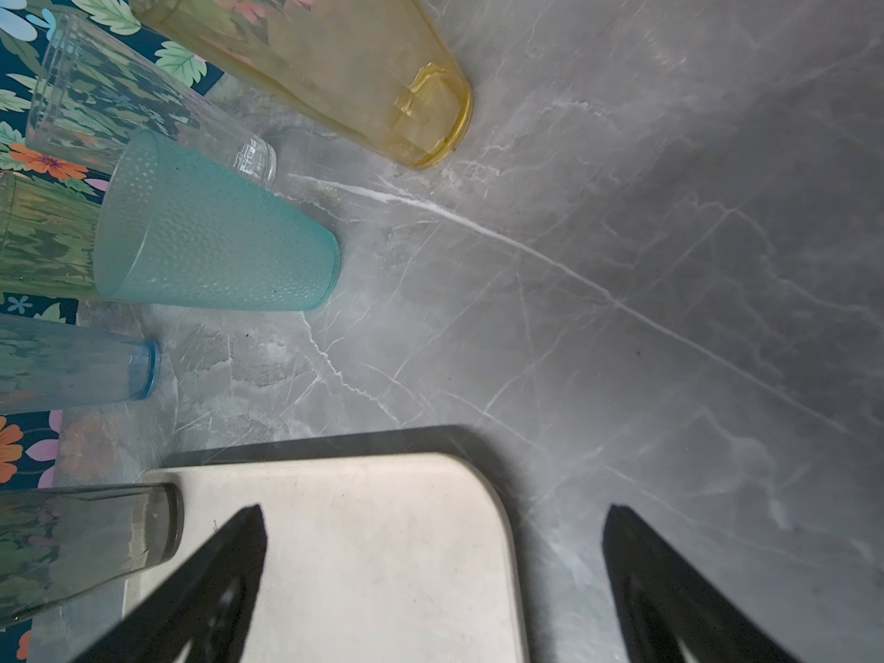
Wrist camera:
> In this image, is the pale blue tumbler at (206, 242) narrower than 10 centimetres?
yes
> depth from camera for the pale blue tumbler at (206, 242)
about 18.8 centimetres
